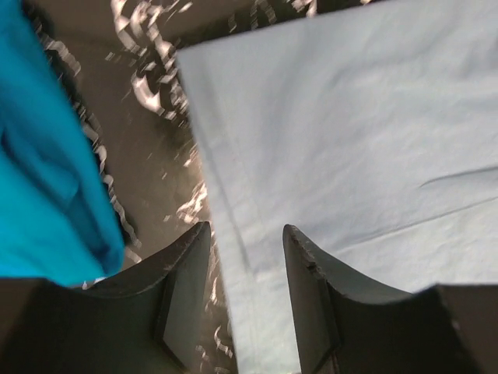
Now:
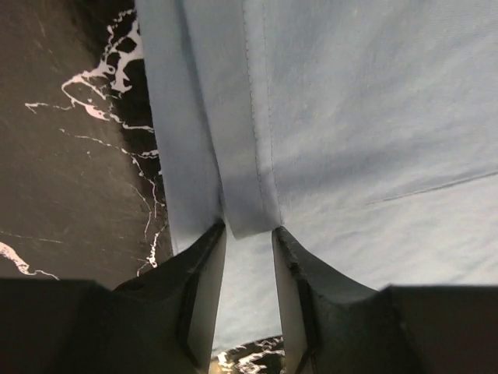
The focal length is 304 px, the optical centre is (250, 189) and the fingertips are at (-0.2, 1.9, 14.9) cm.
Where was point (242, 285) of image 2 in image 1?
[268, 318]
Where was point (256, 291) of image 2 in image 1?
[278, 323]
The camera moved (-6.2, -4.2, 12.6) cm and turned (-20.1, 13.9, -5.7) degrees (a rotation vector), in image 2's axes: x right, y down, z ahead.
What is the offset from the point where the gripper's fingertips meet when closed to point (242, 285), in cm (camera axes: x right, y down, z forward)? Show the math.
Match in image 1: (268, 318)
Lens distortion: small
Corrected for the turn = (268, 318) rotated by (20.1, -13.9, 5.7) degrees = (187, 203)
Shift in y = 203 - 285 = -82 px
Pixels from centre = 203 - 189 = 14 px
Depth = (focal length * move down - pixels from centre * move ahead) / shift = (304 * (-4.2) - 14 * 12.6) / (-82) = (-1276.8 - 176.4) / (-82) = -1453.2 / (-82) = 17.7 cm
Right of the camera = (x - centre x) * depth / focal length = (242 - 250) * 17.7 / 304 = -0.5 cm
Down from the camera = (y - centre y) * depth / focal length = (285 - 189) * 17.7 / 304 = 5.6 cm
Offset = (right, down, depth) - fingertips = (-0.5, 5.6, 17.7) - (-0.2, 1.9, 14.9) = (-0.3, 3.7, 2.8) cm
Between the fingers? no
